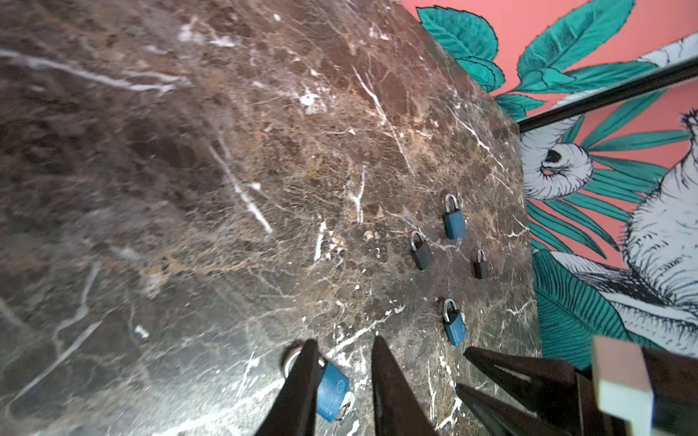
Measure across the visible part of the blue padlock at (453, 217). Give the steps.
Physical size ~ 7.4 cm
Edges: (449, 193), (458, 238)
Apparent size = sqrt((458 - 449)**2 + (238 - 193)**2) = 46 px
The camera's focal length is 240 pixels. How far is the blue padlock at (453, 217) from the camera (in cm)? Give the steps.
Distance = focal length * physical size / apparent size = 240 * 7.4 / 46 = 38.6 cm
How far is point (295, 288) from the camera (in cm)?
23.3
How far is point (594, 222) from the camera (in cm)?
63.1
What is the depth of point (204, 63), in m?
0.21
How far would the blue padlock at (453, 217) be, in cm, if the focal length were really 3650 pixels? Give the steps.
Distance = focal length * physical size / apparent size = 3650 * 7.4 / 46 = 587.2 cm
